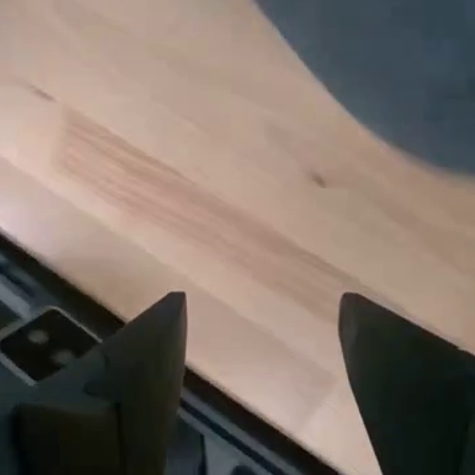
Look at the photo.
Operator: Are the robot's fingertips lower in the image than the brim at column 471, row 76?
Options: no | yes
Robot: yes
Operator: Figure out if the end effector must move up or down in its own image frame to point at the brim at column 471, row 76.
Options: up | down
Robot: up
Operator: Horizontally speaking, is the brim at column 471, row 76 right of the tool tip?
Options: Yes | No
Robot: Yes
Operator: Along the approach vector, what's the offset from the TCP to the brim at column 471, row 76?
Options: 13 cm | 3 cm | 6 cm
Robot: 6 cm
